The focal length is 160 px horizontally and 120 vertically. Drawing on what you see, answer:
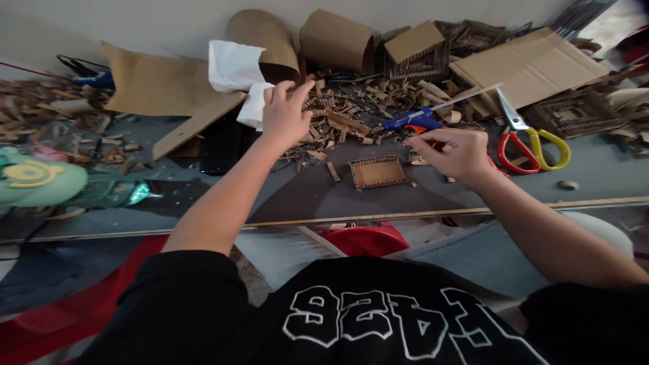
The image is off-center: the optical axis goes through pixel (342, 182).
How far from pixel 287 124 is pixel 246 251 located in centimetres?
41.1

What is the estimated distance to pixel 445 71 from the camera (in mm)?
350

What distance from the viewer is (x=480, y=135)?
19.3 centimetres

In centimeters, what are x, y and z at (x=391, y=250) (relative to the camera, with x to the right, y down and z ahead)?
(15.8, 29.2, 51.6)

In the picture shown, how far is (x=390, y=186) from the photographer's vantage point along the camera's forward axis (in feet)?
1.005

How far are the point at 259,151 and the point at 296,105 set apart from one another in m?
0.116

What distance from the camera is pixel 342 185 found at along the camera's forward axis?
0.312 meters

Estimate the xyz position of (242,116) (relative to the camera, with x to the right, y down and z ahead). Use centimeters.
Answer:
(-22.0, -19.3, 34.8)

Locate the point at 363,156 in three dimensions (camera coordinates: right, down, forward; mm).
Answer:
(44, -72, 333)

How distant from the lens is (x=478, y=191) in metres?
0.228

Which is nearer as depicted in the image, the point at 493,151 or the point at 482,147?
the point at 482,147

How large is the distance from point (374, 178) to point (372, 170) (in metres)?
0.021

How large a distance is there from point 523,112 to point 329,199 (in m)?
0.480

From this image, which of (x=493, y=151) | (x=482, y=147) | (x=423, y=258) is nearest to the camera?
(x=482, y=147)

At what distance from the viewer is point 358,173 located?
0.312 metres

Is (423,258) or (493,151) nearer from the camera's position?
(493,151)

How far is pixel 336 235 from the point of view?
0.515m

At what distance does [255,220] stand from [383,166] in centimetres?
34.7

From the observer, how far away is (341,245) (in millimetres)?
508

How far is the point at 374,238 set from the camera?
0.515m

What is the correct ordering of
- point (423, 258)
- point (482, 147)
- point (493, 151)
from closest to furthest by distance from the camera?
point (482, 147), point (493, 151), point (423, 258)

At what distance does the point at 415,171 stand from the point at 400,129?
0.126 metres
